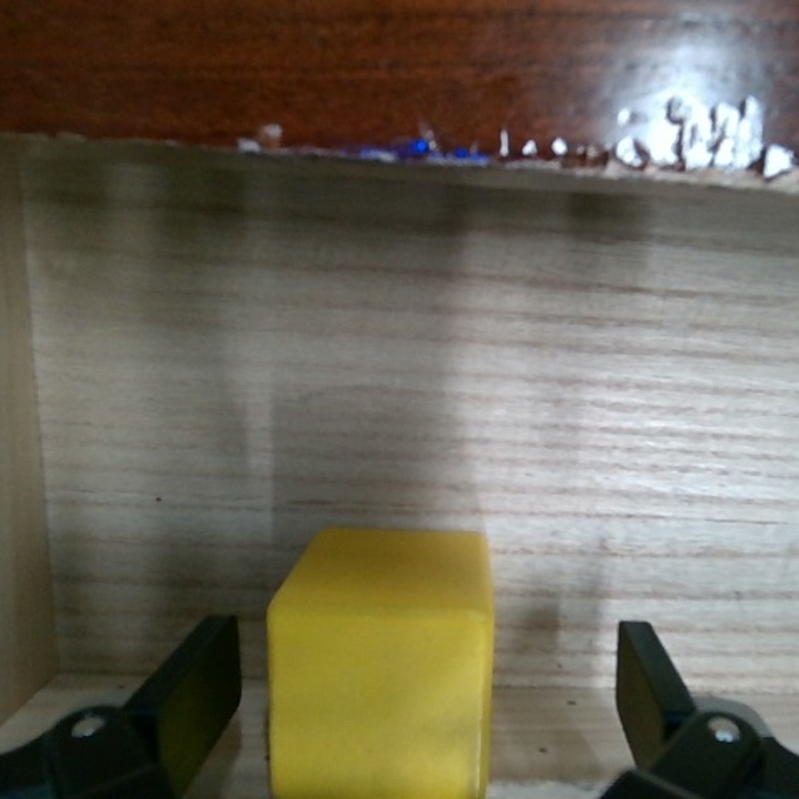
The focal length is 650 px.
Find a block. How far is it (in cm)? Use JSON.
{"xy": [382, 616], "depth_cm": 13.8}
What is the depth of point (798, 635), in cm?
19.2
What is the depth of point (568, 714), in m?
0.183
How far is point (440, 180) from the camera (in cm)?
16.7
